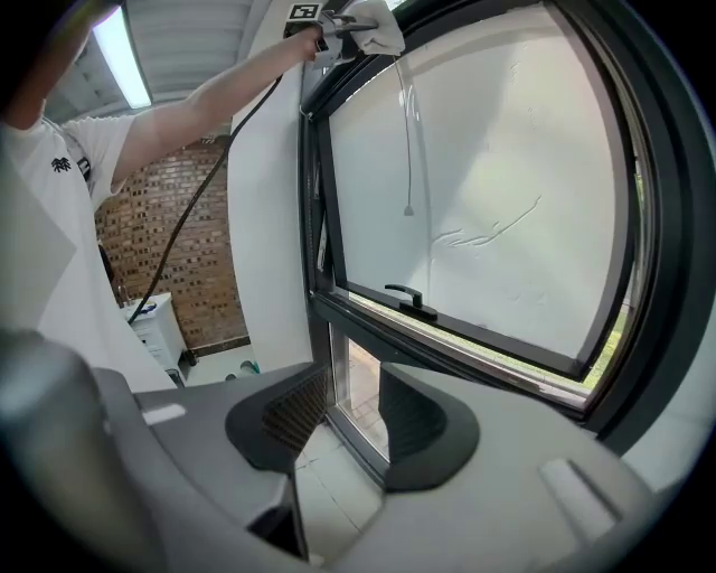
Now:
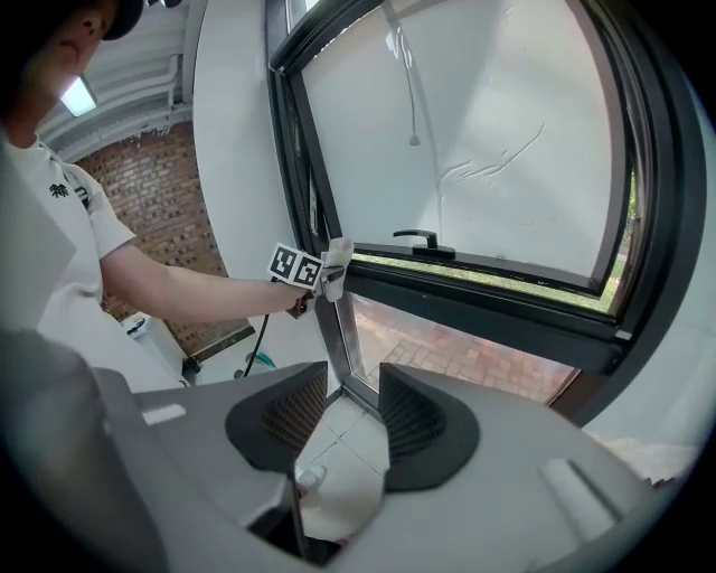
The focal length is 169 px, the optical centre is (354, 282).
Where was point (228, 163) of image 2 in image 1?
[253, 196]
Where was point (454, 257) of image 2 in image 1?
[436, 320]
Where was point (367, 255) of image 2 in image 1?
[362, 297]
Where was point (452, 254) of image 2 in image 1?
[434, 316]
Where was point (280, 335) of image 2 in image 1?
[273, 354]
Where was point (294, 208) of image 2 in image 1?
[305, 245]
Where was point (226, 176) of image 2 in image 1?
[250, 207]
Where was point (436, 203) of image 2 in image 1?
[426, 265]
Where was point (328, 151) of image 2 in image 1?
[342, 197]
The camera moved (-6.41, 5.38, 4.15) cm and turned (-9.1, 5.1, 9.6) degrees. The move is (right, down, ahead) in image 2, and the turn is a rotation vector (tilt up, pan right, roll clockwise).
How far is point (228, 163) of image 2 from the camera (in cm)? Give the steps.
In image 1: (253, 196)
Lens distortion: too large to triangulate
Depth by eye ≈ 39.2 cm
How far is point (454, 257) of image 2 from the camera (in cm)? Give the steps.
In image 1: (436, 320)
Lens distortion: too large to triangulate
Depth by eye ≈ 35.0 cm
